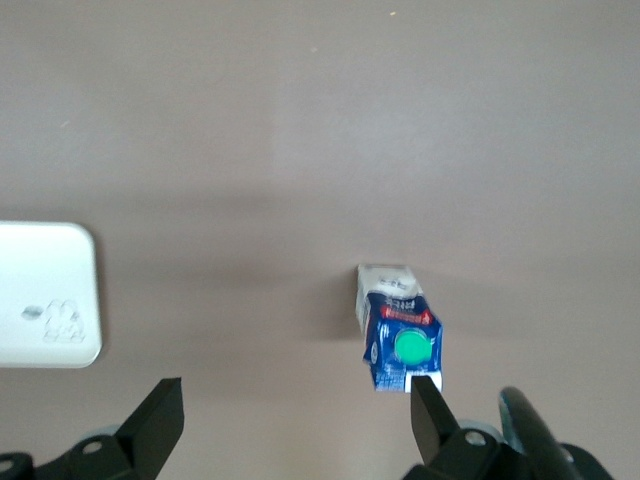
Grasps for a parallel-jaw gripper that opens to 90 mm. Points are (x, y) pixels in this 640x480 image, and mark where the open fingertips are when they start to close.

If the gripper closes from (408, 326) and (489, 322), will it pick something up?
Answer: No

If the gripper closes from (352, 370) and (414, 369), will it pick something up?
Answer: Yes

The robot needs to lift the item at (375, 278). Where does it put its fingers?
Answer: [[365, 327], [446, 323]]

